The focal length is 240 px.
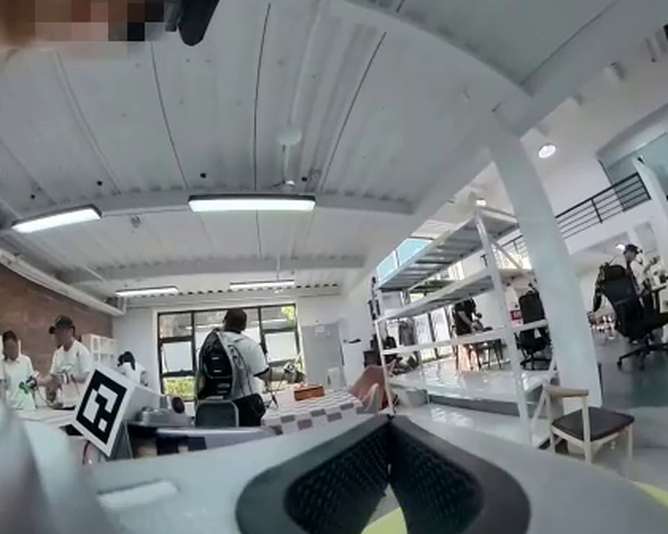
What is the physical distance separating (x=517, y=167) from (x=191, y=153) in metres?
2.825

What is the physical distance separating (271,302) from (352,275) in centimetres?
199.6

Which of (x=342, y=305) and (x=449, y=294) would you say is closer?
(x=449, y=294)

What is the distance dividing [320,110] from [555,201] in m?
7.297

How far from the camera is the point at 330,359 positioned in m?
5.308

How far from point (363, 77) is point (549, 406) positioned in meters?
2.539

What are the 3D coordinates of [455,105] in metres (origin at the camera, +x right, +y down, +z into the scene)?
(0.959, -1.438, 1.732)

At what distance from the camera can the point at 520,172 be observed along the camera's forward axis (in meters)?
1.530

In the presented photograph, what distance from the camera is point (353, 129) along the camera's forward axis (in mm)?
2038

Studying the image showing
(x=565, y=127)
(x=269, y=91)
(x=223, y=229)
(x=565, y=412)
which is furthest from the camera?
(x=565, y=127)

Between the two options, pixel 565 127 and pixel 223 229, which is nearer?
pixel 223 229

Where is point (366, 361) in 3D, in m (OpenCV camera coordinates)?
(0.698, 2.191, 5.285)

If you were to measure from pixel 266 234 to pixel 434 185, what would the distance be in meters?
2.420

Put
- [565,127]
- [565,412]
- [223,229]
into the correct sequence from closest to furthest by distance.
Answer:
[565,412], [223,229], [565,127]

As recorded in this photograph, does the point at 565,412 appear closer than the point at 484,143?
Yes

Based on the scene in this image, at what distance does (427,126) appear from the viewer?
1.971 m

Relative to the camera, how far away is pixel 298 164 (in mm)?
2421

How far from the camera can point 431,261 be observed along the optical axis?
2333 millimetres

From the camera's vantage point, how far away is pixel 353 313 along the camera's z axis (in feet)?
18.415

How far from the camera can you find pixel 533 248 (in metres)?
1.378

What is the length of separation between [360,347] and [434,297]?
3764mm

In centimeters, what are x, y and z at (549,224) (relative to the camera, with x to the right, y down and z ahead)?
(154.3, -36.8, 132.2)

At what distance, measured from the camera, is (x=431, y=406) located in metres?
2.593
